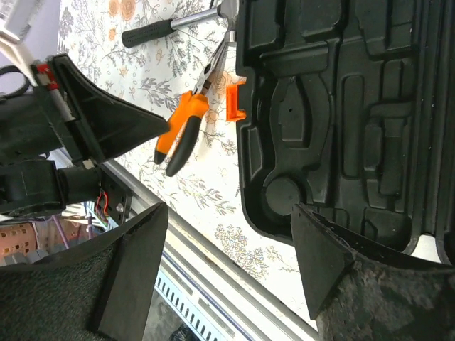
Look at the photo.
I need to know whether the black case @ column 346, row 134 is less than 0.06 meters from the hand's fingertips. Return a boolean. False
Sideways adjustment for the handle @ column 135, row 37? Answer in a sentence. I'd say 0.128 meters left.
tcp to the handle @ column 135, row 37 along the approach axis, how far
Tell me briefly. Close to 0.297 meters.
